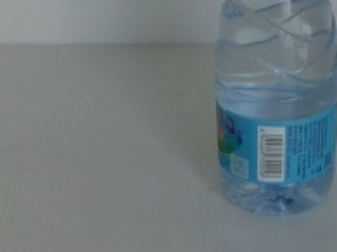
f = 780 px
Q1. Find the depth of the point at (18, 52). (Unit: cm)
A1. 64.7 centimetres from the camera.

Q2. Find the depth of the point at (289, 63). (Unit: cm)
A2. 36.6 centimetres from the camera.

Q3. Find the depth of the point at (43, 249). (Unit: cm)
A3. 40.3 centimetres from the camera.

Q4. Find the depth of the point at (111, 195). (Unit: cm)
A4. 44.4 centimetres from the camera.

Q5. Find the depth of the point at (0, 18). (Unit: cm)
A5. 63.8 centimetres from the camera.

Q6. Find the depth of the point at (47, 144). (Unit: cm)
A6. 50.3 centimetres from the camera.

